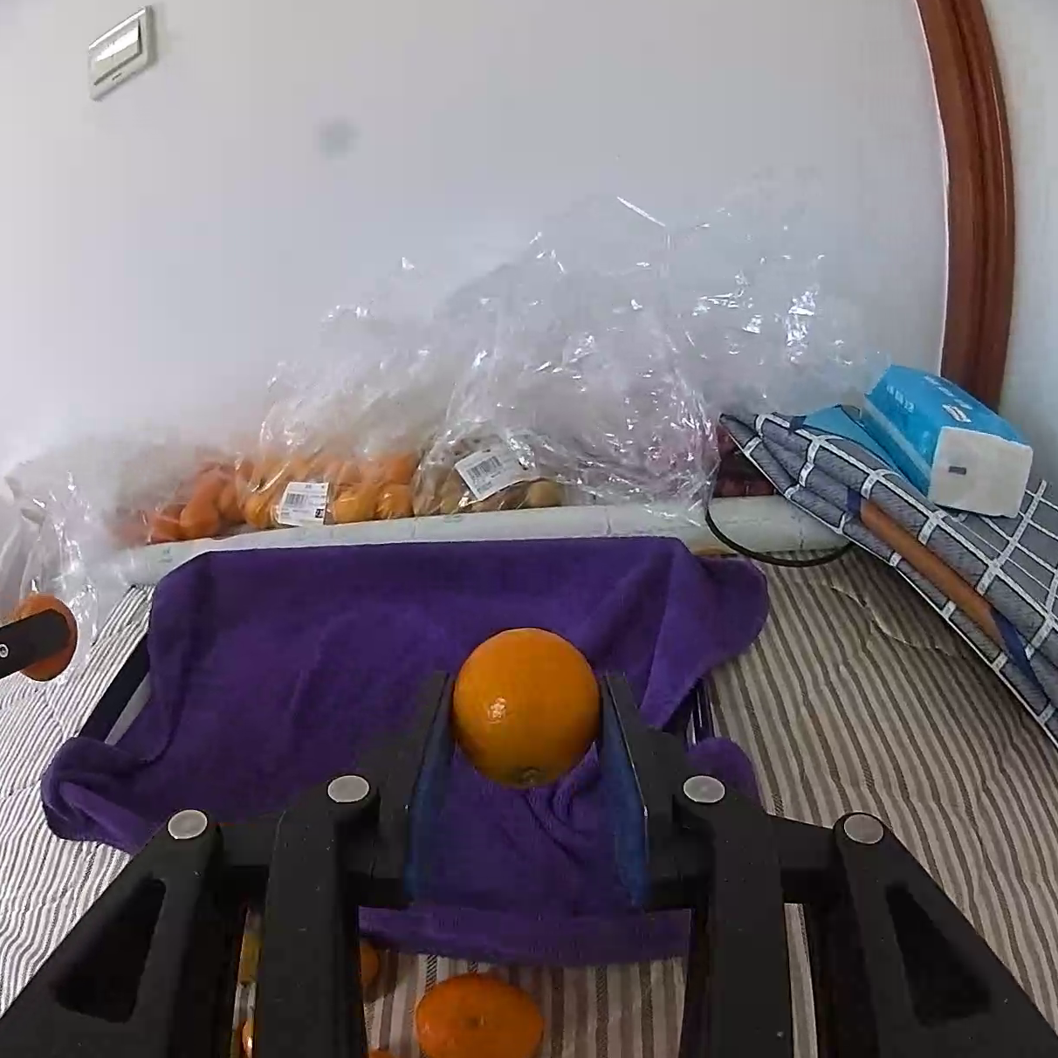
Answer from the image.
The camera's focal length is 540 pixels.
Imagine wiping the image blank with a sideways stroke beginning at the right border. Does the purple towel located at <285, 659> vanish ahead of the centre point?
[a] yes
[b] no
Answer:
[b] no
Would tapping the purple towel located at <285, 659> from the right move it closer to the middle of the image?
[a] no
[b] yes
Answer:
[a] no
